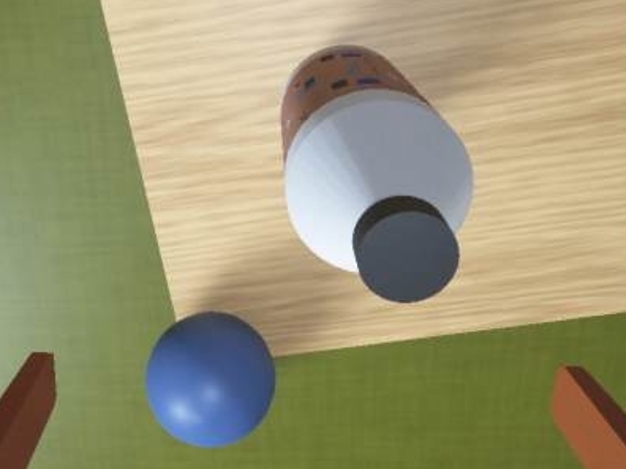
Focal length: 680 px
**Question:** Estimate depth: the bottle.
**Answer:** 22.3 centimetres

**Question:** Need the left-right offset of the bottle wrt the fingertips.
**Answer:** right: 3.0 centimetres

**Question:** How much lateral travel brings the tool tip in line with the ball?
**Answer:** left: 3.0 centimetres

**Question:** Whether the point at x=517, y=329 is to the gripper's right. Answer yes or no.
**Answer:** yes

